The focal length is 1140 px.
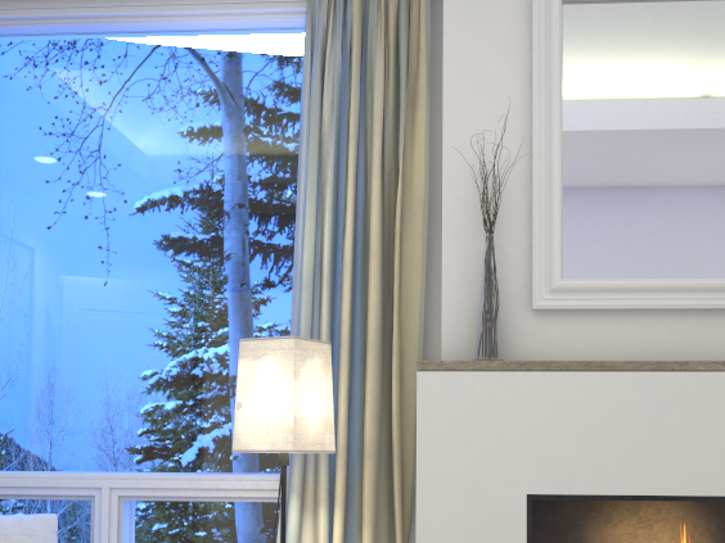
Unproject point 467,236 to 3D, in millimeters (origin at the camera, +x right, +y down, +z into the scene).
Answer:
(290, -94, 3169)

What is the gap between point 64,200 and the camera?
381 cm

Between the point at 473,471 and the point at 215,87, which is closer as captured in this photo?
the point at 473,471

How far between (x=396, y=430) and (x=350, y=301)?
0.42m

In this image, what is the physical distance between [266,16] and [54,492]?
5.47 ft

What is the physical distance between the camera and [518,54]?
10.6ft

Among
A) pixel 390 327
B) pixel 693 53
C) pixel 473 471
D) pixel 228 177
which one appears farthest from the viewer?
pixel 228 177

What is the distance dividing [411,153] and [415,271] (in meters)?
0.37

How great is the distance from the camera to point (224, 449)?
3615mm

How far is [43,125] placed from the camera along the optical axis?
3.86 meters

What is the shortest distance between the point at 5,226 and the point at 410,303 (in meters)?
1.38

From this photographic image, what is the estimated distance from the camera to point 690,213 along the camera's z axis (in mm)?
3101

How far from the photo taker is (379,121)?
355 centimetres

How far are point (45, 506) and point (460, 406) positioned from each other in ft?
4.77

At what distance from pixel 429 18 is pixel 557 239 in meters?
0.92

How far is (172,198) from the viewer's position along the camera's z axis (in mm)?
3769

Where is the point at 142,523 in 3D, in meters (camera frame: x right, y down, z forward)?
(-0.70, 0.79, 3.55)

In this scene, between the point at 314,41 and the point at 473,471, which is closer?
the point at 473,471

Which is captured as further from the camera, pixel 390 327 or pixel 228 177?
pixel 228 177

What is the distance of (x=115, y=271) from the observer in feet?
12.3

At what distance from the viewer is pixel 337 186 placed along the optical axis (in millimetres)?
3576

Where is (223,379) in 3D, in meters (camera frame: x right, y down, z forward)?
(-0.45, 0.35, 3.65)

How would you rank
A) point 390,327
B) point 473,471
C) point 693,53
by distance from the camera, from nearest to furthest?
1. point 473,471
2. point 693,53
3. point 390,327
